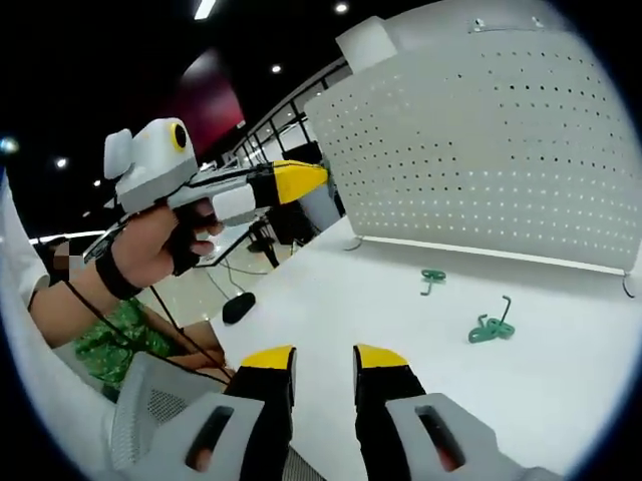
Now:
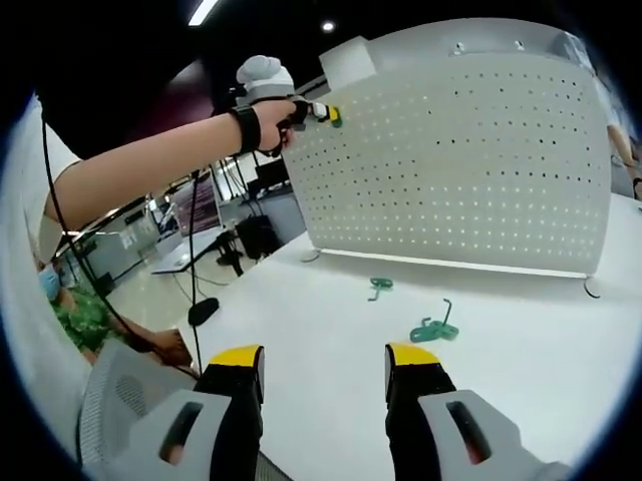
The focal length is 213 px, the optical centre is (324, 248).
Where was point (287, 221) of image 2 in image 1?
[319, 206]
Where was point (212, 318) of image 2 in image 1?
[248, 315]
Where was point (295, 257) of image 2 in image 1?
[336, 245]
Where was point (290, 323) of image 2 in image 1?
[335, 320]
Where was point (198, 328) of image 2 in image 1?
[233, 326]
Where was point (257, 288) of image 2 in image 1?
[296, 280]
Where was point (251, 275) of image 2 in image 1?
[288, 266]
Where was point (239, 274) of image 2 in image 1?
[274, 265]
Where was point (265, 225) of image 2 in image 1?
[296, 211]
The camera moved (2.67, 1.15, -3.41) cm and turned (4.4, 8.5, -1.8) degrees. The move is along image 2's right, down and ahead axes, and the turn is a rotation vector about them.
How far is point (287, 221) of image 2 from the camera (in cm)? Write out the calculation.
Match in image 1: (319, 206)
Lens distortion: small
Without the rotation = (319, 206) rotated by (-4.4, -8.5, 1.8) degrees = (288, 222)
Disparity in x = 288 - 287 = 1 px, too small to triangulate
Depth ≈ 249.3 cm
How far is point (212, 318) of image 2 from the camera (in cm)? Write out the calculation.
Match in image 1: (248, 315)
Lens distortion: too large to triangulate
Depth ≈ 43.8 cm
